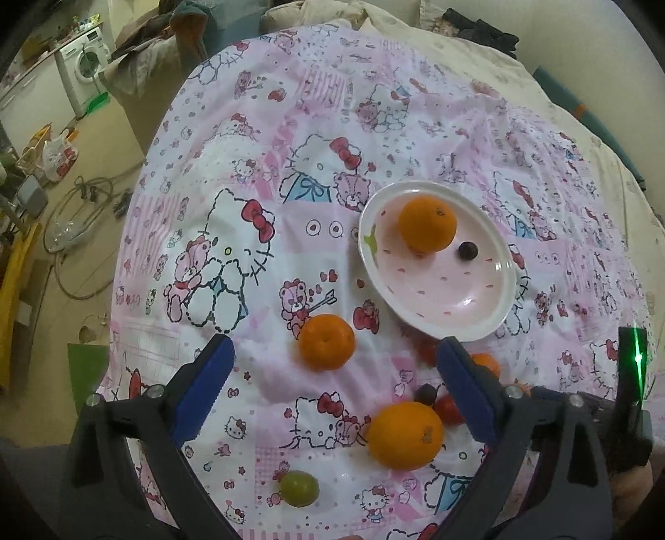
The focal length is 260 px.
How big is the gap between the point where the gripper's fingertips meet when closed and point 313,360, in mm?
70

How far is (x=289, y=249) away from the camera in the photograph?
0.239 meters

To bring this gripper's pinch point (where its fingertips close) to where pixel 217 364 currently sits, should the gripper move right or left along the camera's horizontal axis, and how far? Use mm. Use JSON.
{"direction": "left", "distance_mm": 46}

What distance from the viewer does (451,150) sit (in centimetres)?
34.3

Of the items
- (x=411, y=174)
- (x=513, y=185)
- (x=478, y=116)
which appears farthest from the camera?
(x=478, y=116)

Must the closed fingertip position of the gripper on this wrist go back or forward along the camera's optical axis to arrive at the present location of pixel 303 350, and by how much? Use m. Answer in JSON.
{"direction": "forward", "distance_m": 0.059}

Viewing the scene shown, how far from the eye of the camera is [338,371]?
20.5 centimetres

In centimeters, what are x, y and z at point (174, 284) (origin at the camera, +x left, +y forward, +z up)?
(14.0, 19.4, -1.6)

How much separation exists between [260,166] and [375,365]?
0.241 meters

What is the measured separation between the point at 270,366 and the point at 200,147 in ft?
0.913

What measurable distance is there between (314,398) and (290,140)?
30.2 centimetres

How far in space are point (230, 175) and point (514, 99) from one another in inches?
40.39

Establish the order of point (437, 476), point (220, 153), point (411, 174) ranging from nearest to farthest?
1. point (437, 476)
2. point (220, 153)
3. point (411, 174)

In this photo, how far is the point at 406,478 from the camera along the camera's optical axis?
0.533ft

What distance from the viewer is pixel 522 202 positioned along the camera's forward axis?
33.9 cm

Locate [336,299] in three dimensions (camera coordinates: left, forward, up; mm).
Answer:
(-2, 229, -30)

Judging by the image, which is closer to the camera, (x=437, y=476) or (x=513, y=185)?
(x=437, y=476)

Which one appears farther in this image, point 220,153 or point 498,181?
point 498,181

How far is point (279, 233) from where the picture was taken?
24.5 cm

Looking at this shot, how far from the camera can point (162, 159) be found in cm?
25.5

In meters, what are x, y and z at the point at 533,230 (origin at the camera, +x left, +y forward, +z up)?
(-0.322, 0.319, 0.059)

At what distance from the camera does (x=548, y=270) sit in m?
0.281

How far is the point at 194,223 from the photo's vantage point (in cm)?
22.8

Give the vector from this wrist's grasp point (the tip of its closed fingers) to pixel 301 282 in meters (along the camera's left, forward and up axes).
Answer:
(0.028, 0.097, 0.021)

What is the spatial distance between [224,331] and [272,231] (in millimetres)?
108

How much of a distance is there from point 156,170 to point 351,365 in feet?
1.052
